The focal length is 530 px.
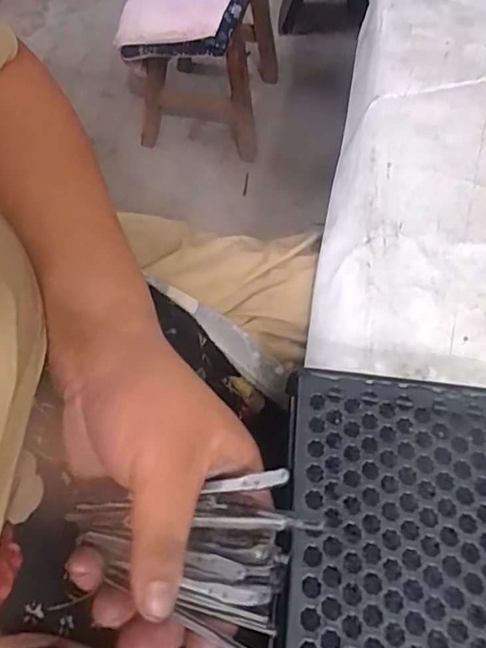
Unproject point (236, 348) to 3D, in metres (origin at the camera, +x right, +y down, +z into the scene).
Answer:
(-0.006, 0.015, 0.410)

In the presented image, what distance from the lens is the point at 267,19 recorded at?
1021 mm

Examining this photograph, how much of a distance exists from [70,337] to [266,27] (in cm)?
100.6

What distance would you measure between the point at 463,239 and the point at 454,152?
93mm

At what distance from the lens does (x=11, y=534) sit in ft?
0.815

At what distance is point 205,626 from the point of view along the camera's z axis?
8.86 inches

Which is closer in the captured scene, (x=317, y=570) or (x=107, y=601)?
(x=107, y=601)

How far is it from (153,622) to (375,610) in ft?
0.322

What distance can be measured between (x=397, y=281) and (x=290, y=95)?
1.012 metres

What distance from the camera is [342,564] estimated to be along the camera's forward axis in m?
0.260

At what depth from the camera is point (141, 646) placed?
0.218 m

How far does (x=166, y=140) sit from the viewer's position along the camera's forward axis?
3.743 feet

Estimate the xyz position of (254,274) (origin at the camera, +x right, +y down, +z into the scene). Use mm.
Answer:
(8, -44, 433)

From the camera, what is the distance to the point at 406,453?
11.04 inches

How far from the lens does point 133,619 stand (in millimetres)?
220

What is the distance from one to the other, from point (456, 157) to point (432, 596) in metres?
0.352

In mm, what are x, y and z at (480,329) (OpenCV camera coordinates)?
(169, 0, 394)

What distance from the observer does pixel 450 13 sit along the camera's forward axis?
53.9 cm

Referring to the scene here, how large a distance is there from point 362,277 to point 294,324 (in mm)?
64

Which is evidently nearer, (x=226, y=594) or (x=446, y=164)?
(x=226, y=594)

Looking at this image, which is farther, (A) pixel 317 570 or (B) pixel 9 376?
(A) pixel 317 570

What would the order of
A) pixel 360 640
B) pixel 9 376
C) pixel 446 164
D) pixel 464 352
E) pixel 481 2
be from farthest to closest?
pixel 481 2, pixel 446 164, pixel 464 352, pixel 360 640, pixel 9 376

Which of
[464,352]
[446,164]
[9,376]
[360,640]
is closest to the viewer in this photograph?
[9,376]
